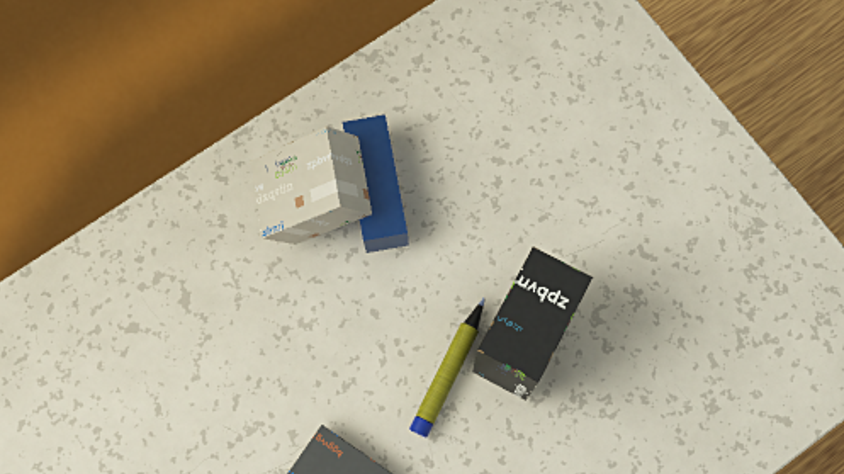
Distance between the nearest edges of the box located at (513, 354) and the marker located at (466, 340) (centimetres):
1
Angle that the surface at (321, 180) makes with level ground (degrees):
34
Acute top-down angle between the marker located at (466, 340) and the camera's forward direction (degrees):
29
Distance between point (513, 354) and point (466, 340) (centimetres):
11
